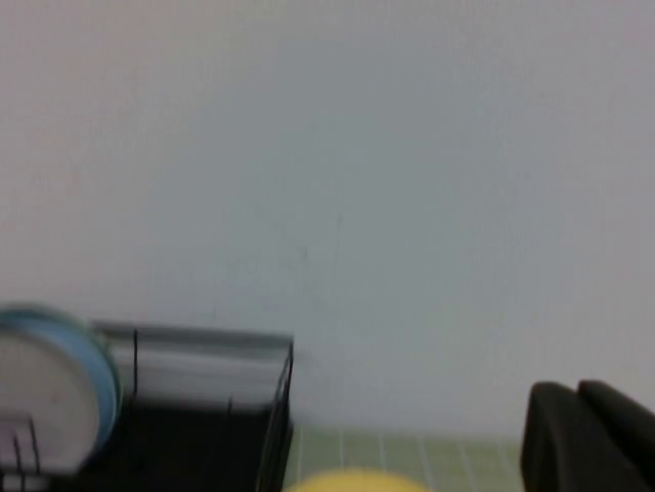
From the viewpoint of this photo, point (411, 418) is 31.3 inches away.
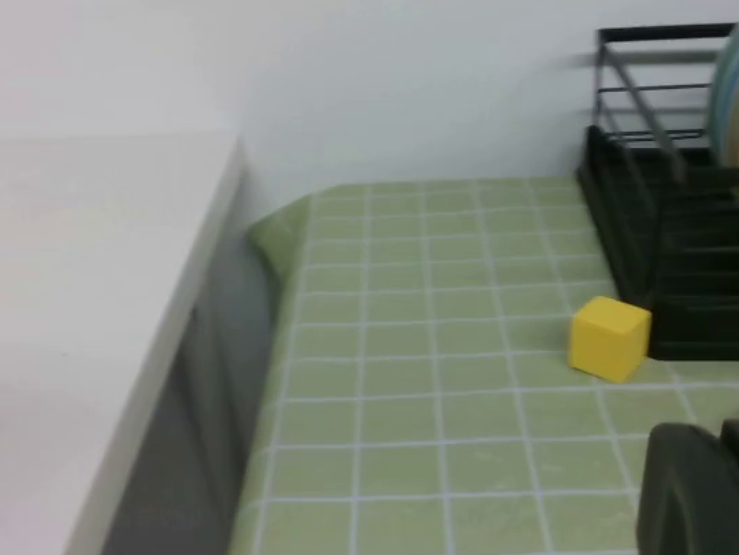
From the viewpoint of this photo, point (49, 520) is 16.1 inches away.
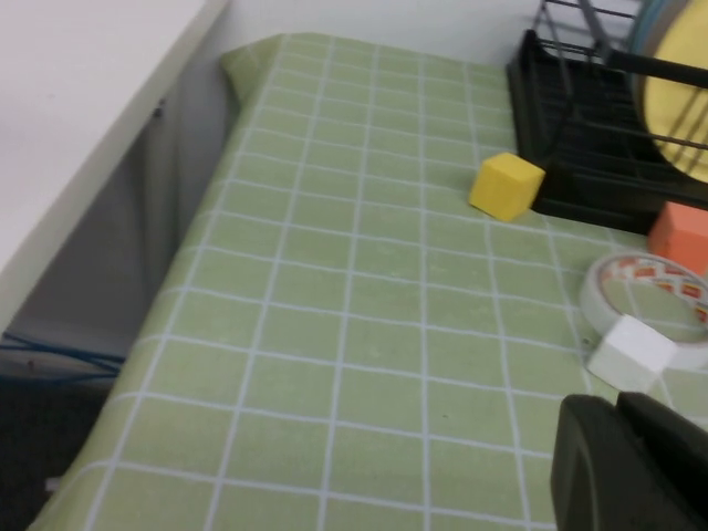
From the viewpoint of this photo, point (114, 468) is 12.3 inches away.
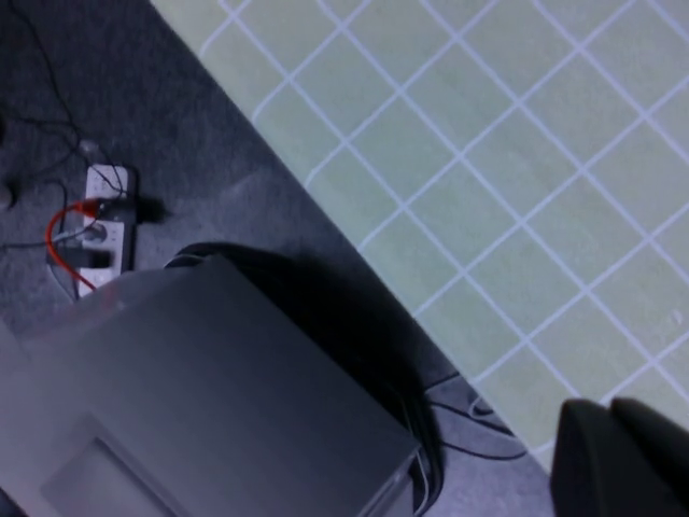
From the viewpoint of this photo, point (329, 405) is 33.6 inches away.
